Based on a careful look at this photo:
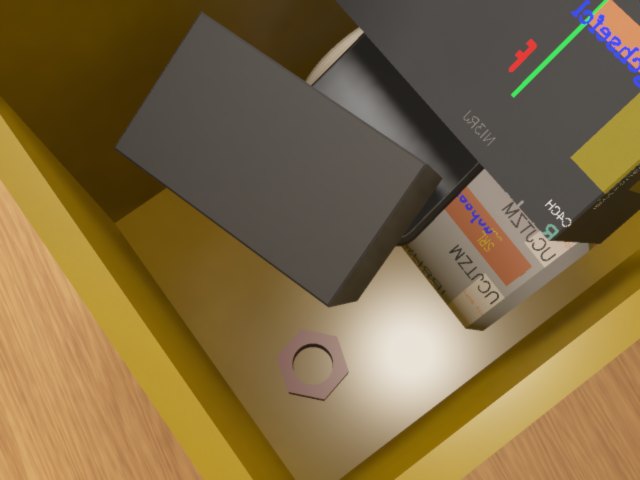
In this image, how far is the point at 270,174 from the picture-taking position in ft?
0.92

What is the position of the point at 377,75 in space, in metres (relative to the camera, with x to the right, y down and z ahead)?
(0.023, -0.065, 0.335)

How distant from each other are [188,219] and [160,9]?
0.545 ft

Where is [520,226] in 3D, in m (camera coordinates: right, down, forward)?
(0.089, -0.006, 0.379)

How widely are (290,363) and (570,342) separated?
216mm

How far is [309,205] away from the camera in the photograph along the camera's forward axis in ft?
0.91

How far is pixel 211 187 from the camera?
286mm

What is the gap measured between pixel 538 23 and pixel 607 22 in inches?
0.87

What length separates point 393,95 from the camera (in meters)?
0.33

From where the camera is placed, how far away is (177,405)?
22.6 centimetres

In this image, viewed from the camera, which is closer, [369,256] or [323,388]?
[369,256]

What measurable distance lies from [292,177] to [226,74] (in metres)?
0.04

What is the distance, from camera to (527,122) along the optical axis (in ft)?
0.92

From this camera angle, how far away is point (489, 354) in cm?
44.6

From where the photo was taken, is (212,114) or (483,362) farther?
(483,362)

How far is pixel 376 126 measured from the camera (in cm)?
33.1
